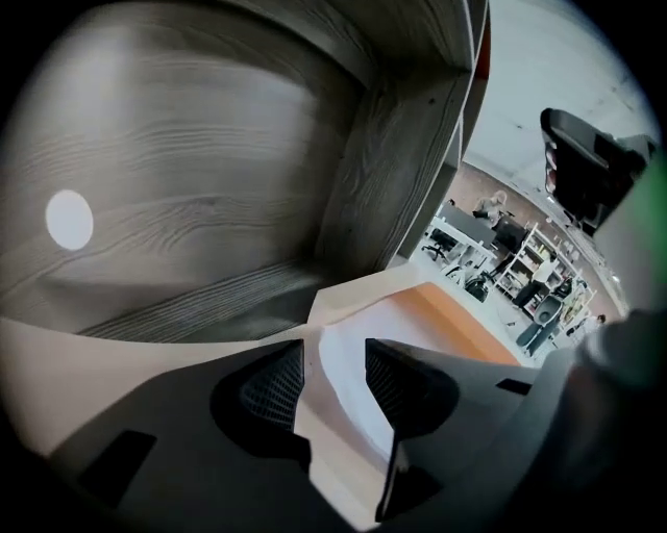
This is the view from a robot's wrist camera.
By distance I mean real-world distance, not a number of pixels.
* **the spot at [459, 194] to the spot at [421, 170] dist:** 610.5 centimeters.
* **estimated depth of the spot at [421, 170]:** 14.6 centimeters.
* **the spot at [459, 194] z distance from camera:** 414.2 centimeters.
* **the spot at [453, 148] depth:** 28.0 centimeters.
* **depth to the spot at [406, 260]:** 40.2 centimeters.
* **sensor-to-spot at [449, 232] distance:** 187.6 centimeters.
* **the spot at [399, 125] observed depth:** 14.1 centimeters.
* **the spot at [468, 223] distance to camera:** 171.0 centimeters.
